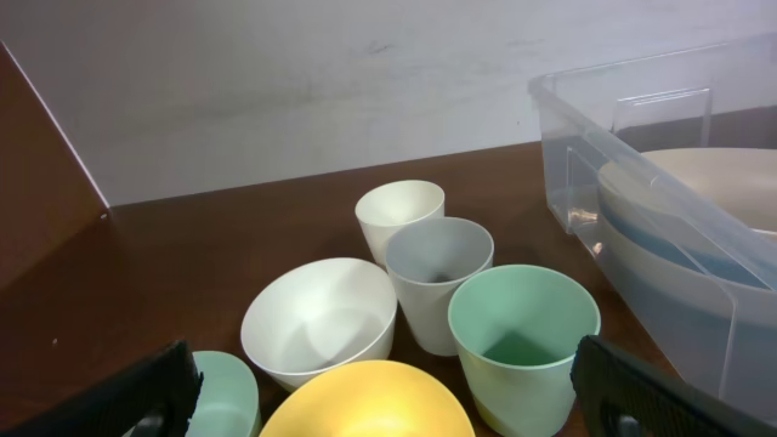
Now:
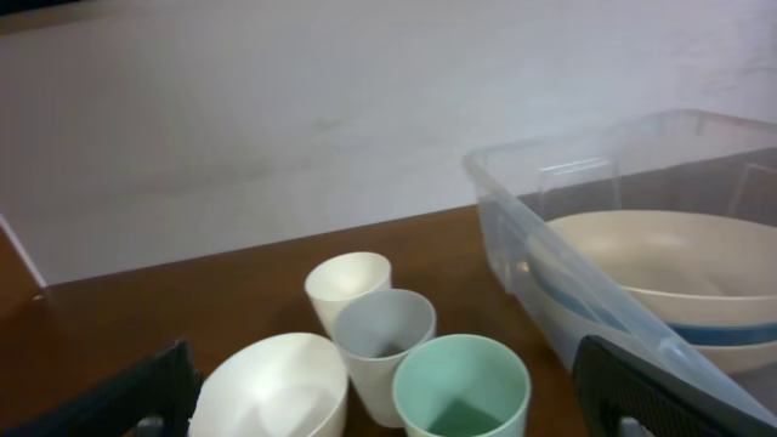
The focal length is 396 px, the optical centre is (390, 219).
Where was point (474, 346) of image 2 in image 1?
[536, 278]
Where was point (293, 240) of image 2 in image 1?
[340, 172]
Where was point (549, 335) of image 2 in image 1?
[614, 277]
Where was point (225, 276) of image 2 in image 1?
[273, 203]
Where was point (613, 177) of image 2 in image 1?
[703, 112]
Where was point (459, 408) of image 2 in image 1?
[515, 339]
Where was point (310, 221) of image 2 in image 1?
[357, 153]
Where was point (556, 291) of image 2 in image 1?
[633, 227]
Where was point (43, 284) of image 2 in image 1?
[107, 205]
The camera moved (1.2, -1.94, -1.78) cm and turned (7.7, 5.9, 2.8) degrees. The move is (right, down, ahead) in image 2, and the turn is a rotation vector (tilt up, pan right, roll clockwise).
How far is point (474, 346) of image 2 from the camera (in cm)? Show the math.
In image 1: (536, 278)
Lens distortion: small
With the camera's turn undone = (536, 278) rotated by (-7.7, -5.9, -2.8) degrees = (499, 325)
Shift in x = 499 − 474 = 25 px
Pixels from centre = 499 − 390 = 109 px
Depth = (focal length × move right − pixels from centre × move ahead) / shift = (396 × 1.2 − 109 × (-1.78)) / 25 = (475.2 − (-194.02)) / 25 = 669.22 / 25 = 26.8 cm
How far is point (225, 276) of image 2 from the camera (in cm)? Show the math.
In image 1: (273, 203)
Lens distortion: small
With the camera's turn undone = (273, 203) rotated by (-7.7, -5.9, -2.8) degrees = (227, 264)
Shift in y = 264 − 276 = -12 px
Pixels from centre = 264 − 219 = 45 px
Depth = (focal length × move down − pixels from centre × move ahead) / shift = (396 × (-1.94) − 45 × (-1.78)) / (-12) = (-768.24 − (-80.1)) / (-12) = -688.14 / (-12) = 57.3 cm
